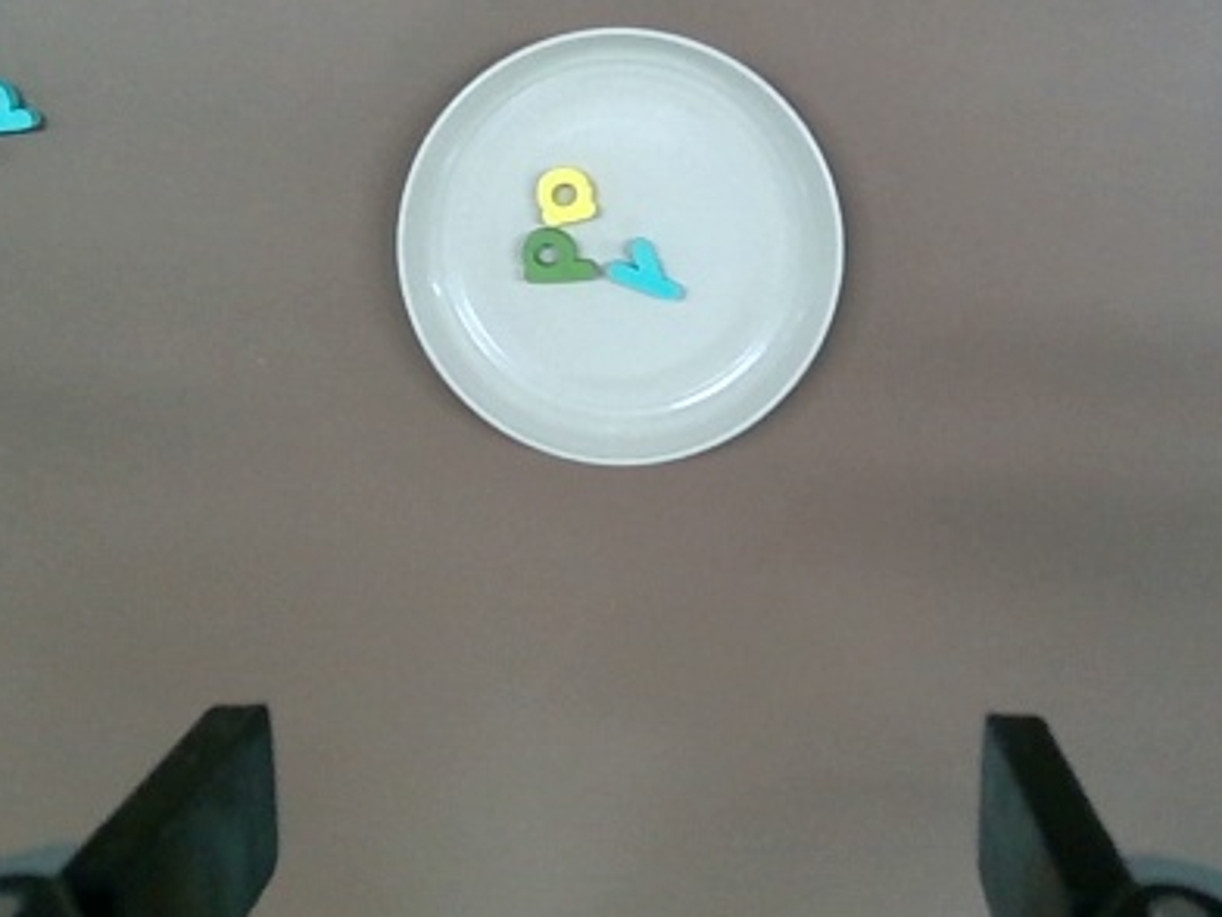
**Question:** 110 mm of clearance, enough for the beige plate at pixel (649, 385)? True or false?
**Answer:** false

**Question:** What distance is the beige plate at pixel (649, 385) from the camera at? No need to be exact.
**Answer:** 0.57 m

